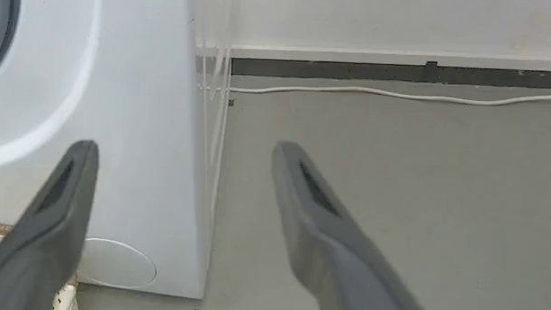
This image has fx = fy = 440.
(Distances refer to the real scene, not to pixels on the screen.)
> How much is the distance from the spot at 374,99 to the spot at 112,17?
0.709 m
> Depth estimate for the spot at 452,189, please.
0.780 m
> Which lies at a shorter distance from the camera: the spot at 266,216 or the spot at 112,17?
The spot at 112,17
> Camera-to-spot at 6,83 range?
0.348 m
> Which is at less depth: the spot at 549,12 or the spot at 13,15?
The spot at 13,15
